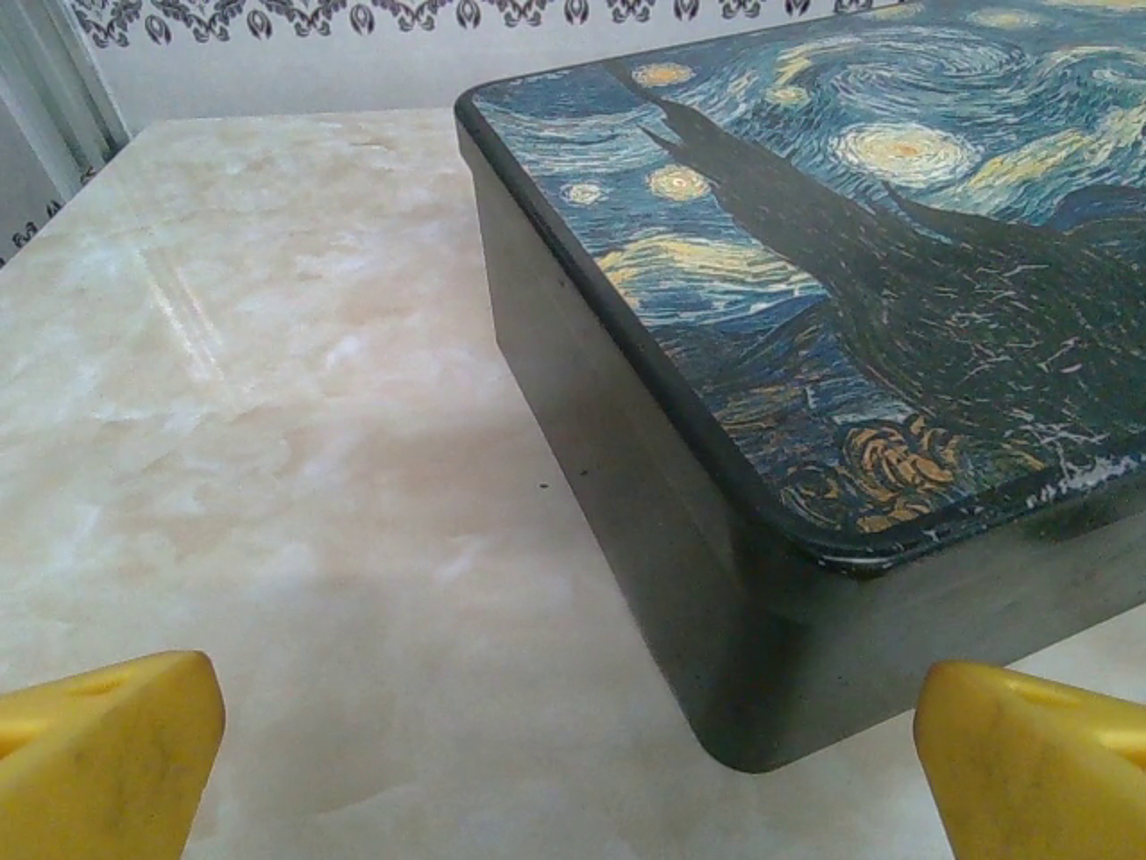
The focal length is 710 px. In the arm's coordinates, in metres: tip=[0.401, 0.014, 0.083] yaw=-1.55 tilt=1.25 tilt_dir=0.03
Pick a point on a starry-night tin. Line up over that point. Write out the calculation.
Starry-night tin: at (817, 276)
Where the gripper would land: (573, 848)
Error right in the image ≈ 0.047 m
Error up in the image ≈ 0.071 m
Image right, in the arm's axes = (cos(yaw), sin(yaw)) = (cos(-1.55), sin(-1.55)) = (0.021, -1.000)
Image up, in the arm's axes = (-sin(yaw), cos(yaw)) = (1.000, 0.021)
Move = error right × image right + error up × image up = 0.047 × (0.021, -1.000) + 0.071 × (1.000, 0.021) = (0.072, -0.046) m
Target = tip + move = (0.401, 0.014) + (0.072, -0.046) = (0.473, -0.032) m
Length of the move = √(0.072² + (-0.046)²) = 0.085 m
Already lined up (within 0.02 m)? 0.085 ≥ 0.02, so no
